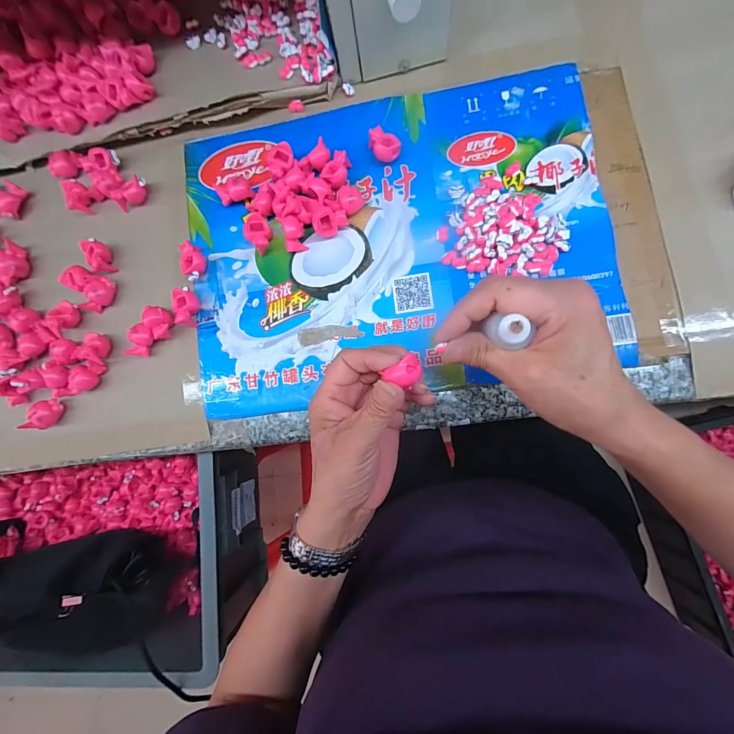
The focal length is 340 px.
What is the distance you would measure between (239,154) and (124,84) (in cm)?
12.3

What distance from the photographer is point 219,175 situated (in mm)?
351

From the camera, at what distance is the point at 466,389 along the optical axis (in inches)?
11.94

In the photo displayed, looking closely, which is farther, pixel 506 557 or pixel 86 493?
pixel 86 493

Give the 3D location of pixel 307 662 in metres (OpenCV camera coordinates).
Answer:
(-0.048, 0.238, 0.271)

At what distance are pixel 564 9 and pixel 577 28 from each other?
0.090ft

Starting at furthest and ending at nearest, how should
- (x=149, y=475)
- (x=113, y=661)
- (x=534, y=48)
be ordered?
(x=149, y=475) → (x=113, y=661) → (x=534, y=48)

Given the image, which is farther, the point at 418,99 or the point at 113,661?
the point at 113,661

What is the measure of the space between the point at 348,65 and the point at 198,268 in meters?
0.245

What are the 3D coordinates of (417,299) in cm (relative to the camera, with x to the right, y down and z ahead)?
(4.6, -6.2, 30.9)

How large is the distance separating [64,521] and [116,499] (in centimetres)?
9.0

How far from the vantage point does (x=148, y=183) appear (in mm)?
350

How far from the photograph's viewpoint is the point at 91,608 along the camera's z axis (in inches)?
15.59

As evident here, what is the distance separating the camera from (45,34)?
342 millimetres

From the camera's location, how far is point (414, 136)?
0.327 m

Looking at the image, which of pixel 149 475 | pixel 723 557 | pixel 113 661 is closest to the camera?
pixel 723 557

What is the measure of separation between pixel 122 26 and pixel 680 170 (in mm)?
564

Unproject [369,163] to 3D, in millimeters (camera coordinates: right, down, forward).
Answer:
(2, -199, 330)

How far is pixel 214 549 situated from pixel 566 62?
62.6cm

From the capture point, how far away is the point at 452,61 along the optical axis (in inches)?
13.35

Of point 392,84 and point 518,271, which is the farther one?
point 392,84

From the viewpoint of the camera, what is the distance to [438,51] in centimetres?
32.7

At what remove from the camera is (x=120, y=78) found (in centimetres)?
33.5
